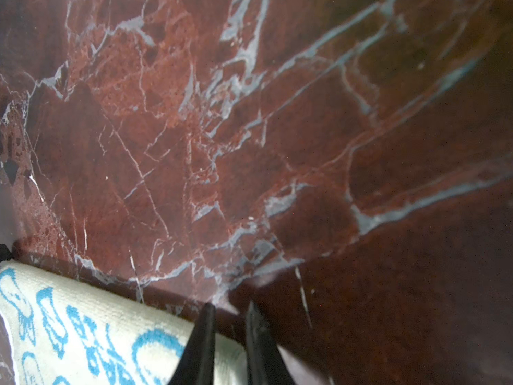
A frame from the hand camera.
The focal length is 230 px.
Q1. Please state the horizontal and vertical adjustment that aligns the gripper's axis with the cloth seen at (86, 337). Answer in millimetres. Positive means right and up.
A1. (-89, -63)

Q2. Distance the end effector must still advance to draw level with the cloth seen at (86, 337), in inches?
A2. 1.2

